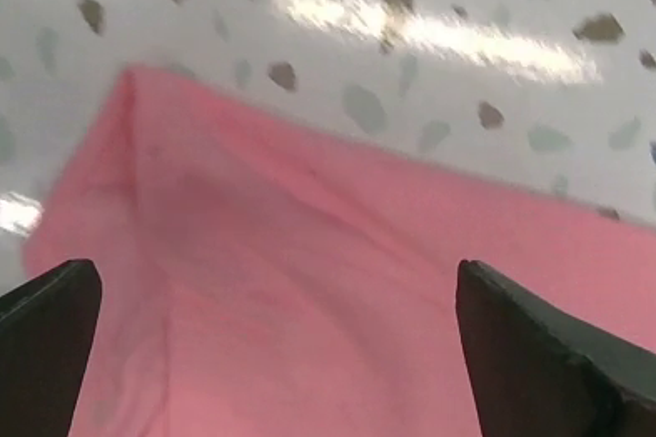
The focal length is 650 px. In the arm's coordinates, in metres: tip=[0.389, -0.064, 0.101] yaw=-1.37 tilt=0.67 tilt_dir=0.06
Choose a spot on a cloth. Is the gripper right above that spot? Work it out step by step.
Cloth: pixel (276, 411)
Spot straight below the gripper: (257, 187)
Offset right in the image ≈ 0.006 m
Offset up in the image ≈ -0.090 m
Image right, in the arm's axes = (cos(yaw), sin(yaw)) = (cos(-1.37), sin(-1.37)) = (0.199, -0.980)
Image up, in the arm's axes = (-sin(yaw), cos(yaw)) = (0.980, 0.199)
Move = offset right · image right + offset up · image up = 0.006 · (0.199, -0.980) + (-0.090) · (0.980, 0.199) = (-0.087, -0.024) m
New position = tip + move = (0.389, -0.064) + (-0.087, -0.024) = (0.302, -0.088) m
Length of the move = √((-0.087)² + (-0.024)²) = 0.090 m
Lined up (within 0.02 m)? 0.090 ≥ 0.02, so no
